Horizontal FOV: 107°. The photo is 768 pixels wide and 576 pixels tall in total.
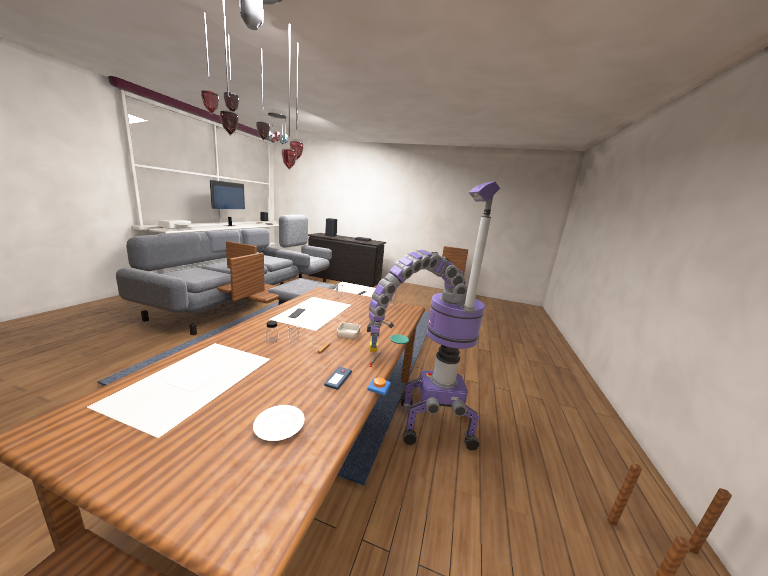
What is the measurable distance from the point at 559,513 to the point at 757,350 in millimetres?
1335

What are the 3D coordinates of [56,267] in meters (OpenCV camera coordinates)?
(-3.795, -0.238, 3.292)

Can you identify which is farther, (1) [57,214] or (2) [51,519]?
(1) [57,214]

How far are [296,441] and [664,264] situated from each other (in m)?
2.933

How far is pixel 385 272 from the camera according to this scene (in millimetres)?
6179

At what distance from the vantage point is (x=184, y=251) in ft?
11.330

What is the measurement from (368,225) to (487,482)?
5.073 m

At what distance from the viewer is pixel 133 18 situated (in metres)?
2.113

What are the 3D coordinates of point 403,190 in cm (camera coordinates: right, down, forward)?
(38.7, -193.6, 564.2)

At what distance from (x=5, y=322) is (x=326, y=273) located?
3953 millimetres

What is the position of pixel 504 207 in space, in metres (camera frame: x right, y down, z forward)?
(2.194, -1.466, 5.173)

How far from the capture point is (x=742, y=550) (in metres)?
1.360

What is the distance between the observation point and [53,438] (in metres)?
0.917

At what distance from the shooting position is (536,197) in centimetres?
498.3

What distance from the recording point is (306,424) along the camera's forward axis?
1.077m

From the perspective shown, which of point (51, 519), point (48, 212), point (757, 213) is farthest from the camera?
point (48, 212)

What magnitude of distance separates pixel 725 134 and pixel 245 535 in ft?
10.942

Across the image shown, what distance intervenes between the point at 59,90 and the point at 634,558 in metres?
6.123

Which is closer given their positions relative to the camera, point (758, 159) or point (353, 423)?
point (353, 423)

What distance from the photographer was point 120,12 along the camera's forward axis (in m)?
2.053

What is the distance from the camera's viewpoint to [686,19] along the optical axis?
5.141 ft

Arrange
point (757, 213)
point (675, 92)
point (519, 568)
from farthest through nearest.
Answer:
1. point (675, 92)
2. point (757, 213)
3. point (519, 568)

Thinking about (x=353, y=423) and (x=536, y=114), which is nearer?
(x=353, y=423)
